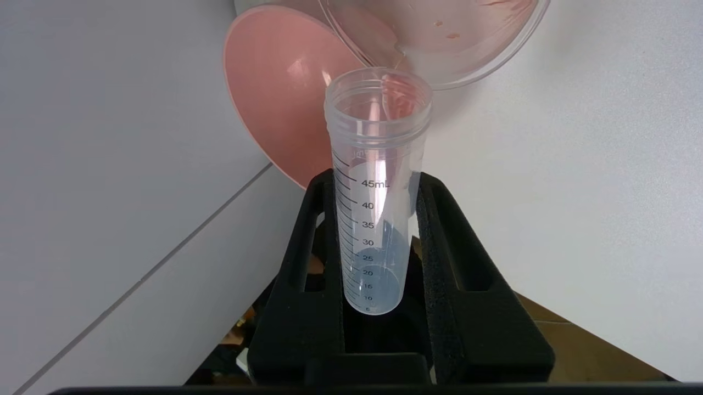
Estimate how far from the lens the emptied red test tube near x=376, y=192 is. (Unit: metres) About 0.111 m from the camera.
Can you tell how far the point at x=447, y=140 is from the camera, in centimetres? 28.2 cm.
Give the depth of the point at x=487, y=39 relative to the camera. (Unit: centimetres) About 21.3 cm from the camera.
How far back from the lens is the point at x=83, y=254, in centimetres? Roughly 29.4 cm.
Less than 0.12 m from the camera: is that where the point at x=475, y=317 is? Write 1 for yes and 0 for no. 1
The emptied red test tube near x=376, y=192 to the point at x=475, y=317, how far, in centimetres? Estimated: 5.0 cm.
